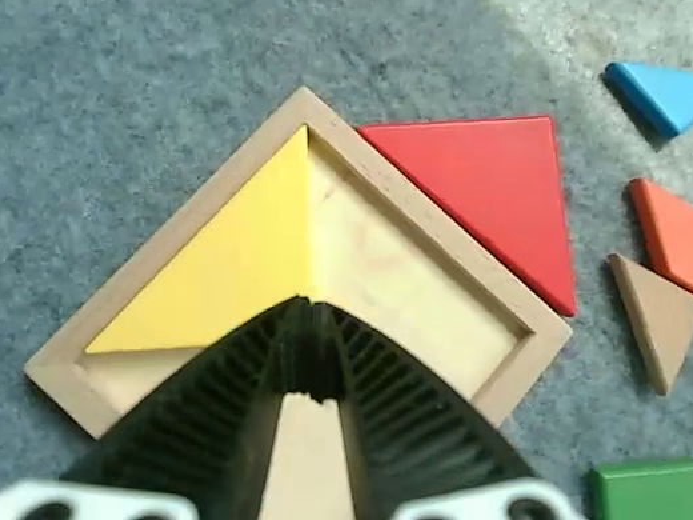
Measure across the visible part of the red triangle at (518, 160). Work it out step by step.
Actual size ≈ 5.0 cm
Edges: (461, 225), (554, 122)
Apparent size = √((554 − 461)² + (225 − 122)²) = 139 px
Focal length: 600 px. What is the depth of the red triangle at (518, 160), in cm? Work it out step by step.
Distance = focal length × actual size / apparent size = 600 × 5.0 / 139 = 21.6 cm
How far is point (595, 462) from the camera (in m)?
0.200
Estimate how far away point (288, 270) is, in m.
0.190
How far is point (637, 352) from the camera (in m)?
0.207
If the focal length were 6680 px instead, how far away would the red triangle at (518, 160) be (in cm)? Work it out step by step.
Distance = focal length × actual size / apparent size = 6680 × 5.0 / 139 = 240.3 cm
